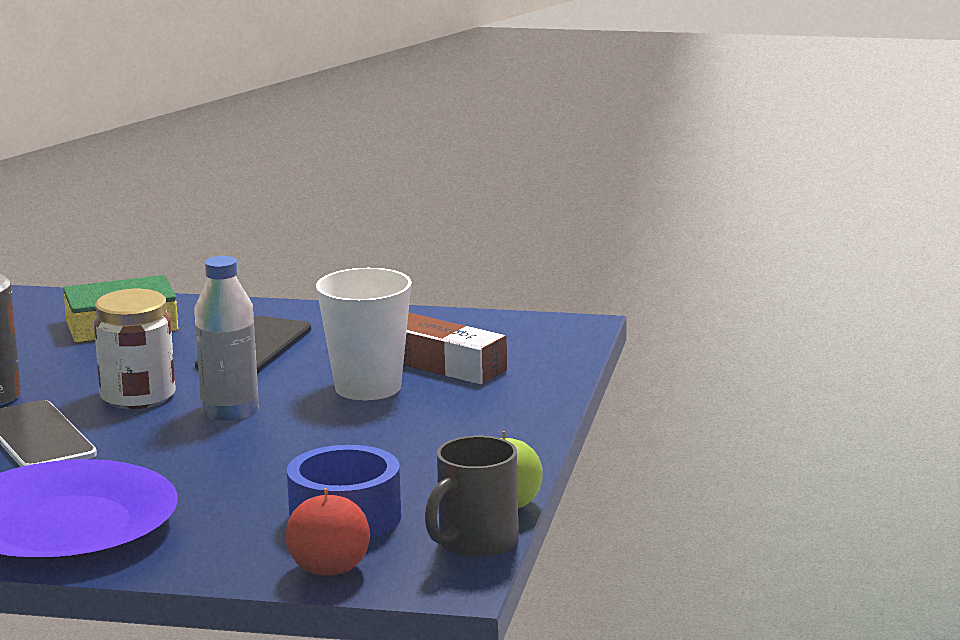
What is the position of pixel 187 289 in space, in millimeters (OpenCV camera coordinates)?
(-569, -59, 4836)

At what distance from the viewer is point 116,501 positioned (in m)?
2.19

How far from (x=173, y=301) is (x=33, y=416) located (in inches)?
10.45

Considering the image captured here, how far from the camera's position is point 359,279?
2.44m

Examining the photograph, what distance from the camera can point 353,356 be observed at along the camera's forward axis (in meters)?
2.39

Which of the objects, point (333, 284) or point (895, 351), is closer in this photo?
point (333, 284)

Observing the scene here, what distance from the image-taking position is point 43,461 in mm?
2268

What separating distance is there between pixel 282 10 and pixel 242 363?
12.942 feet

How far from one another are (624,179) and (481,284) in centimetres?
72.4

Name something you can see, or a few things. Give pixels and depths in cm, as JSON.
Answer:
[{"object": "mug", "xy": [475, 497], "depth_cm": 206.2}]

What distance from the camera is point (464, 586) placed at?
79.97 inches

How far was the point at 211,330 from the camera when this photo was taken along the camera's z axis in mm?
2337

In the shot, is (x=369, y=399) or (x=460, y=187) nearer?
(x=369, y=399)

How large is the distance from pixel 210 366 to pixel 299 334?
0.22 m

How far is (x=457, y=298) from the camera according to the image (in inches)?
187.16

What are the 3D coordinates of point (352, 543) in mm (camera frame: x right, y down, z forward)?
(-104, 182, 2027)

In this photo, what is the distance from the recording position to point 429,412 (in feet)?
7.79
